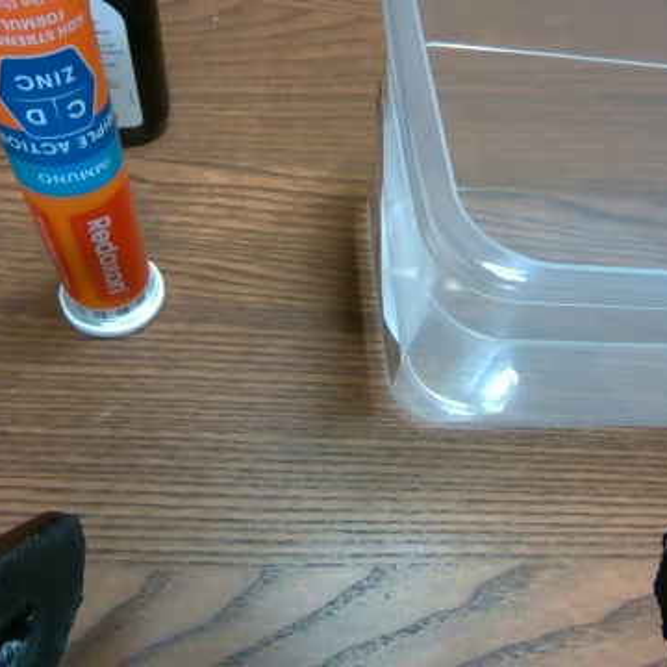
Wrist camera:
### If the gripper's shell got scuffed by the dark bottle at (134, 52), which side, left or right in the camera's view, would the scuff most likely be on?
left

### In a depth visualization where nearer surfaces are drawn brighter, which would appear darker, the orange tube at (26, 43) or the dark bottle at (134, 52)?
the dark bottle

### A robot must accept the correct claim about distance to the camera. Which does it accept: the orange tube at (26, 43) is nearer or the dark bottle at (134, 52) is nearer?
the orange tube is nearer

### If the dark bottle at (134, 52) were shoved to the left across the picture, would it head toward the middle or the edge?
the edge

